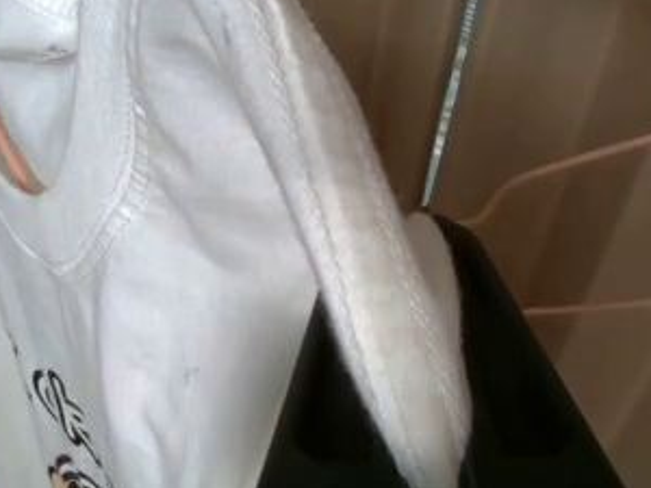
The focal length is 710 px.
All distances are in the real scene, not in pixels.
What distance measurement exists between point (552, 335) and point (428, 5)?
14.88 inches

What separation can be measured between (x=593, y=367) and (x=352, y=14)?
0.45 metres

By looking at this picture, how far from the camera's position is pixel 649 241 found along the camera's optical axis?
2.025 ft

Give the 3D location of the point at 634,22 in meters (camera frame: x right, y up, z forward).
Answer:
(0.231, 0.166, 0.518)

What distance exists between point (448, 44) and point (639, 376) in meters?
0.39

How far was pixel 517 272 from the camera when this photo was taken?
74.3 cm

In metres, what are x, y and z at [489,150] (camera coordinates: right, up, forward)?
(0.157, 0.090, 0.671)

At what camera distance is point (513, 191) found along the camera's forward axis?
68.2 cm

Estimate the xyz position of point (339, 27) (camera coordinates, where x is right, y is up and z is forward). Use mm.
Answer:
(14, 216, 703)

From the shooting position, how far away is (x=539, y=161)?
25.31 inches

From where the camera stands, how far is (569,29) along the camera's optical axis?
1.810 feet

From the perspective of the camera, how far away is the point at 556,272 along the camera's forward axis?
27.80 inches

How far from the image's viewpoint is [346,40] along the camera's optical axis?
0.71 m

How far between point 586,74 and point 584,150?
0.07 m

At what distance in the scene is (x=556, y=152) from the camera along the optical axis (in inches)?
24.67

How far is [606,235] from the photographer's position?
64.2cm
